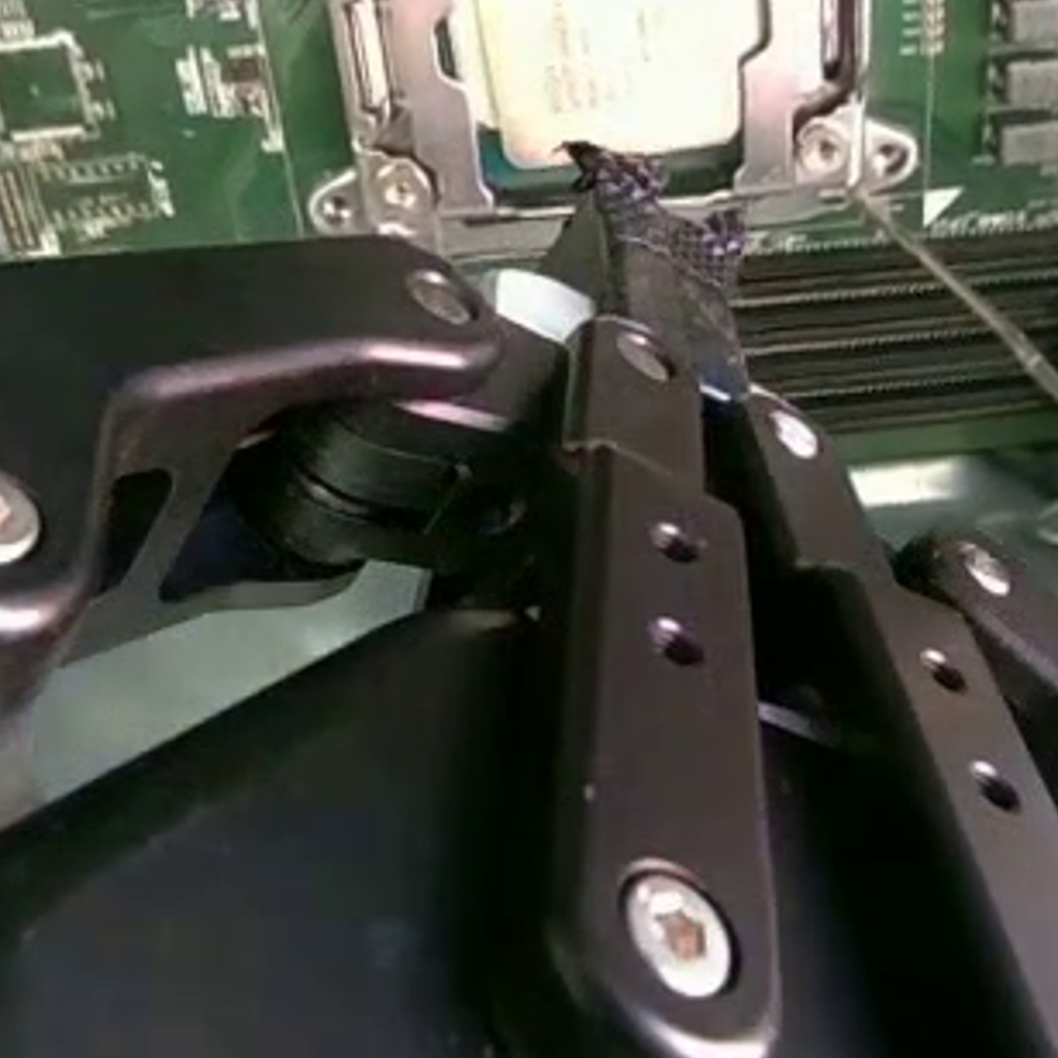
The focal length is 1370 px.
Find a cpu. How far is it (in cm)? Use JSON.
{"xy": [601, 15], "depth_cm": 20.9}
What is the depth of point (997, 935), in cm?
7.0
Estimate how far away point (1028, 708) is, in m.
0.104
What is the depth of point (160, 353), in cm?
9.1
